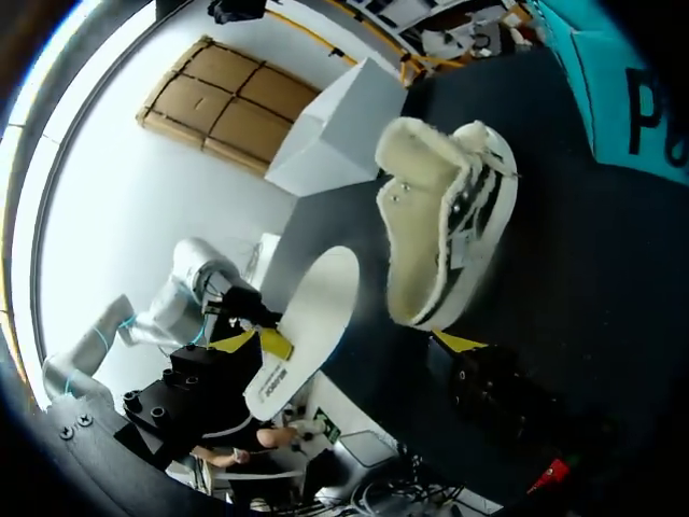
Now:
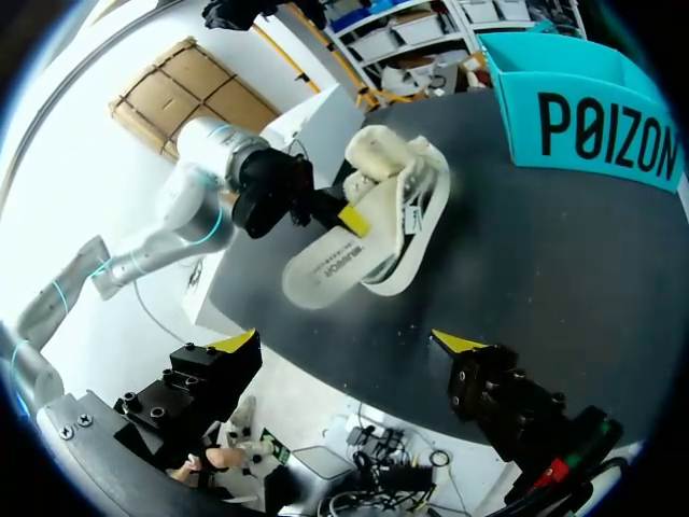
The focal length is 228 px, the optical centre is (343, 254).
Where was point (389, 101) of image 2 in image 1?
[435, 66]
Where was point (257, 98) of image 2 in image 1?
[293, 79]
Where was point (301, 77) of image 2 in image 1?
[335, 52]
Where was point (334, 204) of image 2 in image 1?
moved
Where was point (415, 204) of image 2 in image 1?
[468, 226]
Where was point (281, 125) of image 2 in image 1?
[317, 107]
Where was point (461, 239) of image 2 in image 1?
[527, 269]
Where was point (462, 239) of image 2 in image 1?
[528, 270]
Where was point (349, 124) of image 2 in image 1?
[389, 101]
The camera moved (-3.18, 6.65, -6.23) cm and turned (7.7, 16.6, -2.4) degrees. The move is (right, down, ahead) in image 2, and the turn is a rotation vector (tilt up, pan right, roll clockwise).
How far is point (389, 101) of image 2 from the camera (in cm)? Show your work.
Match in image 1: (435, 66)
Lens distortion: too large to triangulate
Depth by eye: about 203.6 cm
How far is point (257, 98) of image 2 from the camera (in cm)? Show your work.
Match in image 1: (293, 79)
Lens distortion: too large to triangulate
Depth by eye: about 134.1 cm
